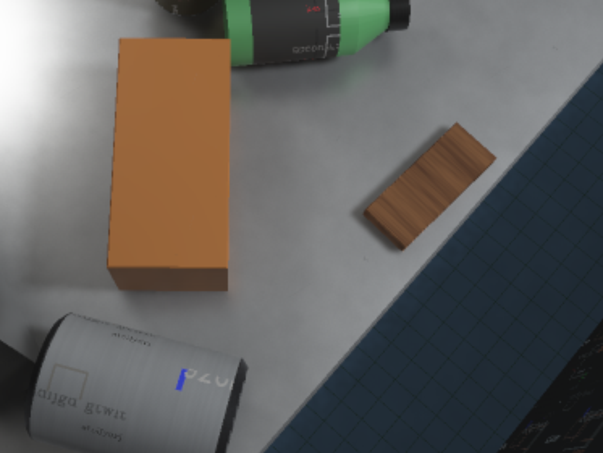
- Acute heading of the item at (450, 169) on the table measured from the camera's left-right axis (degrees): 45°
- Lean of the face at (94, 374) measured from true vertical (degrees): 85°
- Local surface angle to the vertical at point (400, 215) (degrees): 90°
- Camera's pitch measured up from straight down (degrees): 18°
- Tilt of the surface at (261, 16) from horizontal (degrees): 26°
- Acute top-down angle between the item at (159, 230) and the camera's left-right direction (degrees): 89°
